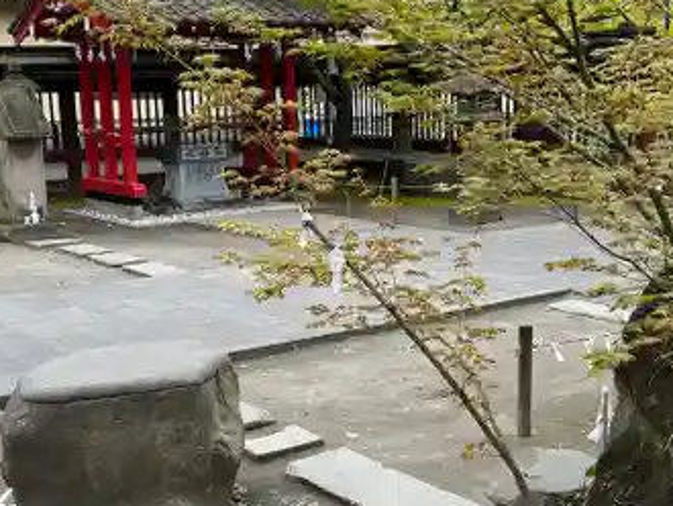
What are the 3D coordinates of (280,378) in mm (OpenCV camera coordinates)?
(-492, 1108, 8925)

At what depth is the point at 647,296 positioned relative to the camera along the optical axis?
336 centimetres

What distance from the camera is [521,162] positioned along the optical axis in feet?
10.8

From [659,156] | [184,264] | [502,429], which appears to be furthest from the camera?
[184,264]

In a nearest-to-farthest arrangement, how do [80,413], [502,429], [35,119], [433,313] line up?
[433,313] < [80,413] < [502,429] < [35,119]

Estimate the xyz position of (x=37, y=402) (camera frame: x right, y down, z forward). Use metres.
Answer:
(-1.64, 0.83, 5.60)

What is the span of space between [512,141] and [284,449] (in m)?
4.11

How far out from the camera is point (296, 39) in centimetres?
475

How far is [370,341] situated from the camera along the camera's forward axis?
997 cm

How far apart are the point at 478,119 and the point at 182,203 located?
1602 centimetres

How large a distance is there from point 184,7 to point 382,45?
584 inches

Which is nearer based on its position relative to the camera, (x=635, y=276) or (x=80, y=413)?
(x=635, y=276)

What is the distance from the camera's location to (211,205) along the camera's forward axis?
64.3 ft

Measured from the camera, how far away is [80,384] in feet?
18.6

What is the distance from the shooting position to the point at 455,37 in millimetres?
3153

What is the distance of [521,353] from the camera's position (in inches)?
295

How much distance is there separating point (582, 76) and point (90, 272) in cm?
1192

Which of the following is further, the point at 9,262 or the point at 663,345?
the point at 9,262

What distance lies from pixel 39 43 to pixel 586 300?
62.4 ft

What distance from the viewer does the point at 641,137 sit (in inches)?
130

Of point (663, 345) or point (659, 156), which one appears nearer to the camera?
point (659, 156)

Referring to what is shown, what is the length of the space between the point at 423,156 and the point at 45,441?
1678 cm

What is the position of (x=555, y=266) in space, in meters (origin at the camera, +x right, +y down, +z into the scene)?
(0.86, 0.05, 3.97)
